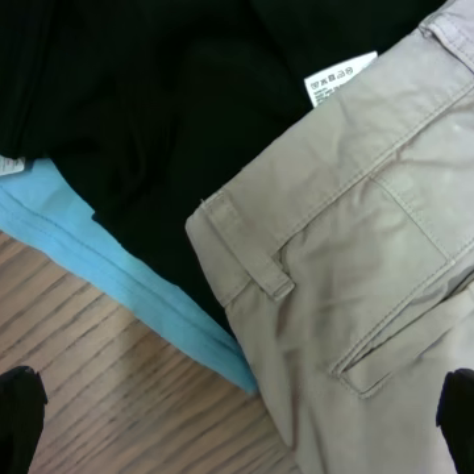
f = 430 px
For someone facing the lens head-on, which arm, right or left, would have to reach across their body to touch the black garment located at x=146, y=90?
Answer: left
Which side should I shove the fabric located at x=29, y=203 from, right or left, so it slides out of the frame across the more distant side edge?
Answer: left
If this photo were cut into a left photo and a right photo, which one, right or left, would the black garment located at x=146, y=90 mostly fit into?
Answer: left
